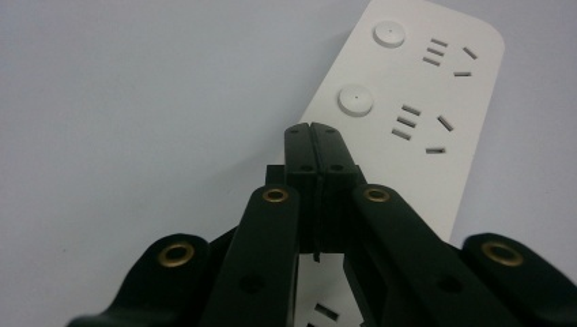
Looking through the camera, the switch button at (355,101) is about 121 mm away.
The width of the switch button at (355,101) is 15 mm.
